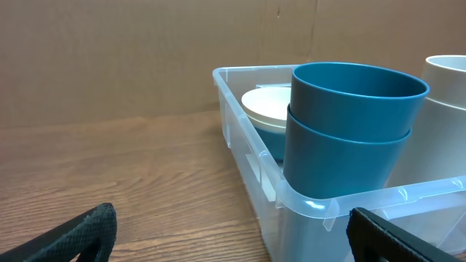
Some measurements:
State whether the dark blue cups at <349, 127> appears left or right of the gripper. right
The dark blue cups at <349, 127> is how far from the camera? approximately 14.6cm
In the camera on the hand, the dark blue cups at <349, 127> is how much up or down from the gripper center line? 1.0cm up
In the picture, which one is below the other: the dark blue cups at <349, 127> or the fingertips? the fingertips
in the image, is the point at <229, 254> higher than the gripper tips no
